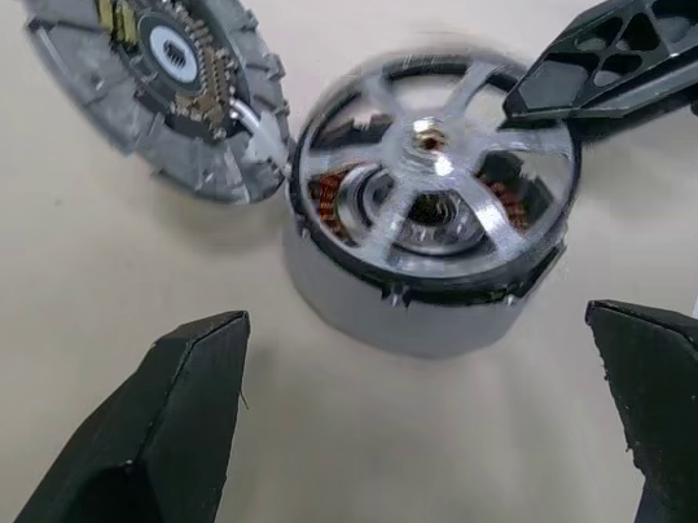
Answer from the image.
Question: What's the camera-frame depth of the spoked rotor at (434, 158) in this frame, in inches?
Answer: 5.0 in from the camera.

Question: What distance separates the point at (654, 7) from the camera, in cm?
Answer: Looks like 11.0 cm.

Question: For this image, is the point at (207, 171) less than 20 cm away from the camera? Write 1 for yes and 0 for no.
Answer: 1

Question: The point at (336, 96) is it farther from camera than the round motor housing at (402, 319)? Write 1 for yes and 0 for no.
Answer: 1

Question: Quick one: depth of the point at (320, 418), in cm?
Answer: 12.1 cm or so.

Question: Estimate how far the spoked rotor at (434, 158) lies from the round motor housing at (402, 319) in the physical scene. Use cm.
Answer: About 4.1 cm, straight-line.

